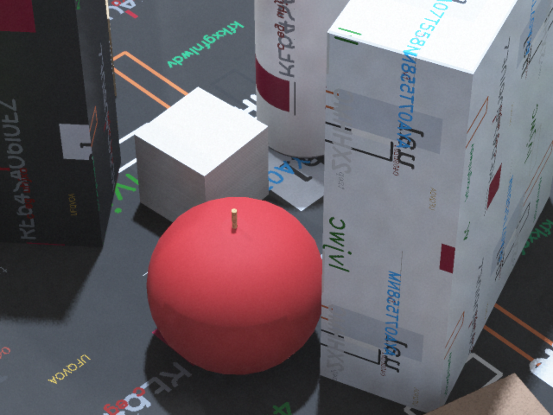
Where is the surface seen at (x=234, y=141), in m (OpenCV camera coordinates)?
(-0.021, -0.033, 0.829)

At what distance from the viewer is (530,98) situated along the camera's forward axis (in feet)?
2.423

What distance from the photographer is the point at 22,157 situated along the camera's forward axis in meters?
0.802

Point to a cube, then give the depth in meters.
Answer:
[200,156], 0.821 meters

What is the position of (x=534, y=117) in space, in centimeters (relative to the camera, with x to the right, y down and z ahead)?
(12.0, -4.2, 76.0)

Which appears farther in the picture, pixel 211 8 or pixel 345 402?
pixel 211 8

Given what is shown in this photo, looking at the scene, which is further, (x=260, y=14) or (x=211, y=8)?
(x=211, y=8)

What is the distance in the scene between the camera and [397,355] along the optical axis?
74.6 cm

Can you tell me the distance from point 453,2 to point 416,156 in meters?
0.063

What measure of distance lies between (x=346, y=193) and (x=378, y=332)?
0.082 m

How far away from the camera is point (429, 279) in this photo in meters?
0.703

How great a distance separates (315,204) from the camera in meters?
0.865

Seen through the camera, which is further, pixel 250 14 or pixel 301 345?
pixel 250 14

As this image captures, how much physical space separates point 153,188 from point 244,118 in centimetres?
6.0

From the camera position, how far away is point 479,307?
0.777 metres

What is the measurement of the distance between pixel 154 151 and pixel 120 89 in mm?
114

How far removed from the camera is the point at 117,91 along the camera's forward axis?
93.2 cm

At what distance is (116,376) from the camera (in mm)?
782
